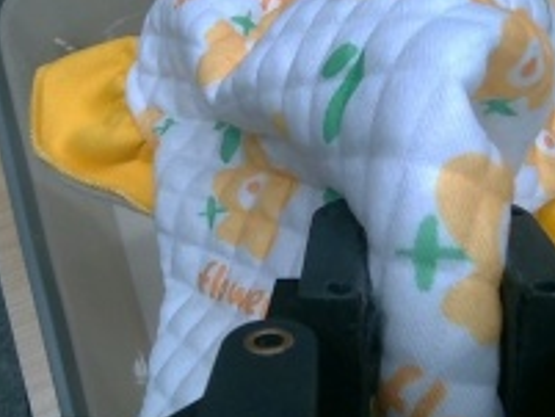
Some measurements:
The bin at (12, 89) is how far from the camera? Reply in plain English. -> Maybe 26.5 centimetres.
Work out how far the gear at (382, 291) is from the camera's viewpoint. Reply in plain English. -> This photo doesn't show any gear.
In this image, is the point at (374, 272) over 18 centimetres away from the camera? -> No
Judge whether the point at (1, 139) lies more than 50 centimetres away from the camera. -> No
